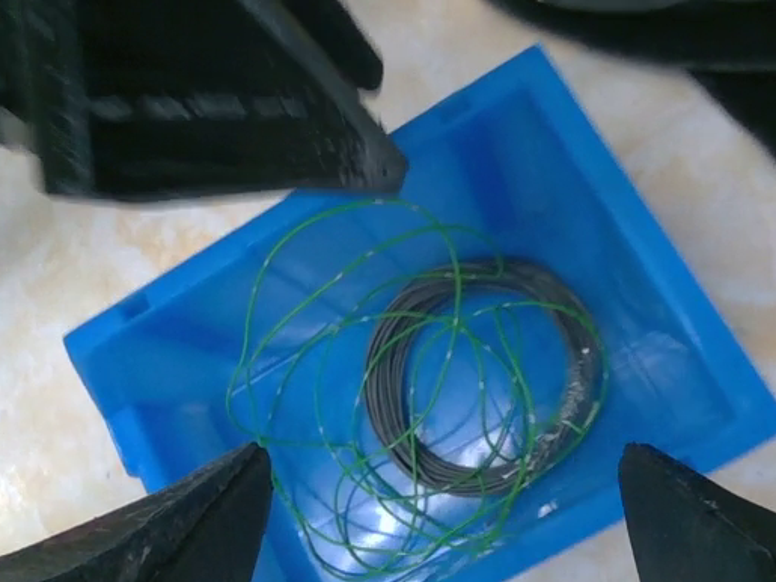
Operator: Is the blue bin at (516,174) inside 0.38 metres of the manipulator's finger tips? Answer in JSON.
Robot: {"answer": true}
